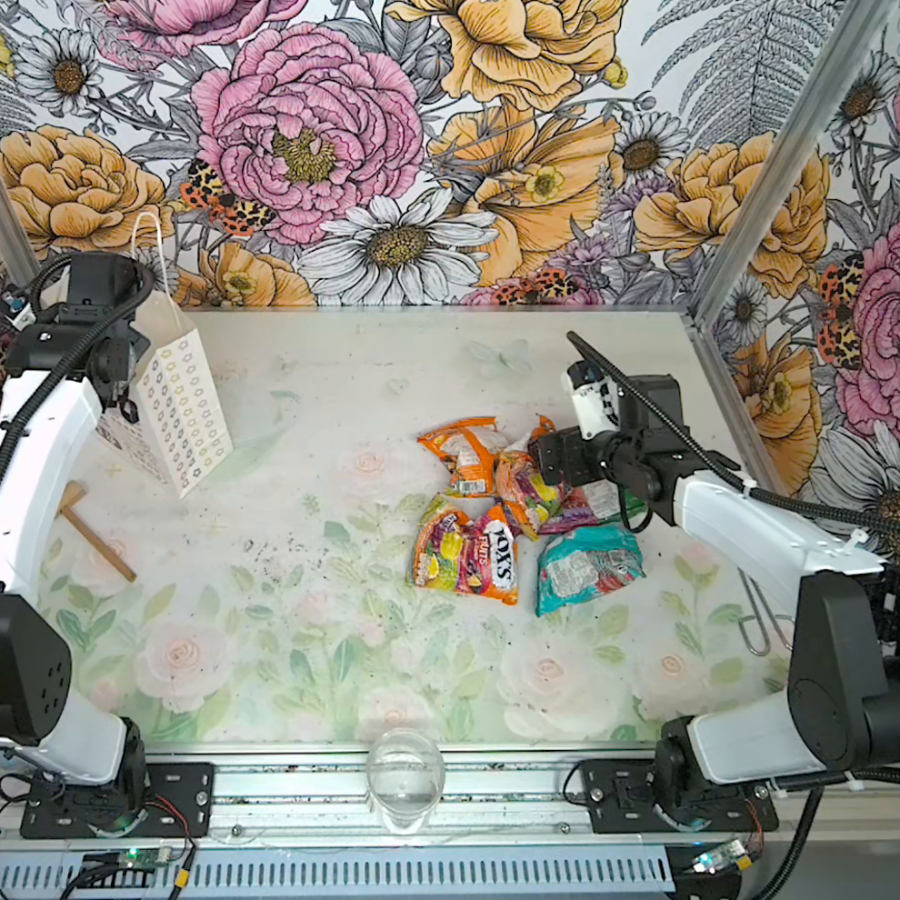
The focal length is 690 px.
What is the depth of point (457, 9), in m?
0.889
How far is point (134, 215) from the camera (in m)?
1.124
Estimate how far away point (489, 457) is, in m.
0.973
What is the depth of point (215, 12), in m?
0.885
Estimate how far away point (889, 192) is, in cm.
86.0
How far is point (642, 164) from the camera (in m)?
1.054
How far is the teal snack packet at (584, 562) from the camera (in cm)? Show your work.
Actual size ~ 9.2 cm
Endpoints: (574, 527), (595, 598)
Size in the image = sqrt((595 - 574)**2 + (598 - 527)**2) = 74 px
Depth = focal length * actual size / size in the image = 690 * 9.2 / 74 = 85.8 cm
